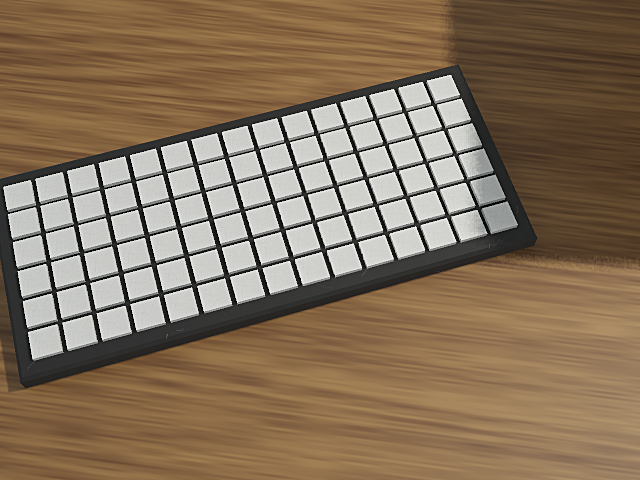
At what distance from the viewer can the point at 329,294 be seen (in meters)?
0.506

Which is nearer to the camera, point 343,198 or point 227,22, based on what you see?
point 343,198

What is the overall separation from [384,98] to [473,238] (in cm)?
10.8

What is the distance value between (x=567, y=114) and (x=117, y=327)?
0.310 m

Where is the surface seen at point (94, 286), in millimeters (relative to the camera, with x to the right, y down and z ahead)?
(-126, 26, 503)

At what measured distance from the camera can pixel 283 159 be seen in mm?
540

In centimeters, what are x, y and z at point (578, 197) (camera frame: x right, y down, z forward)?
(15.8, -2.6, 54.8)

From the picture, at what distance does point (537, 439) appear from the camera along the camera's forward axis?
483 mm

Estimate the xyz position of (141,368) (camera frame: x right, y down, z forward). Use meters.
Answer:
(-0.099, 0.072, 0.500)

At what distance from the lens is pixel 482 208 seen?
52.5 centimetres

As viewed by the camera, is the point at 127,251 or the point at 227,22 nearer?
the point at 127,251

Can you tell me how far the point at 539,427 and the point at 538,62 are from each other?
0.244 meters

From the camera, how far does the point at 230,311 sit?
500 millimetres

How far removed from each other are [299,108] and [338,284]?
0.398ft

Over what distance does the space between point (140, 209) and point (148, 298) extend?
5.7 centimetres

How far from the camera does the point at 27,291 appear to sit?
502 millimetres

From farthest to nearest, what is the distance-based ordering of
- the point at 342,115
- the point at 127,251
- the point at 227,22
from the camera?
the point at 227,22 > the point at 342,115 > the point at 127,251

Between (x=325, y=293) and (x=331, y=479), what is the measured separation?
0.101 metres

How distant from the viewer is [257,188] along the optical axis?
53.1cm

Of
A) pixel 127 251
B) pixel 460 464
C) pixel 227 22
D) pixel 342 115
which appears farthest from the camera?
pixel 227 22

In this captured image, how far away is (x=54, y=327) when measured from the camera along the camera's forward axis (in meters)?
0.492

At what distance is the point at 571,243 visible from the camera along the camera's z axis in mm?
534
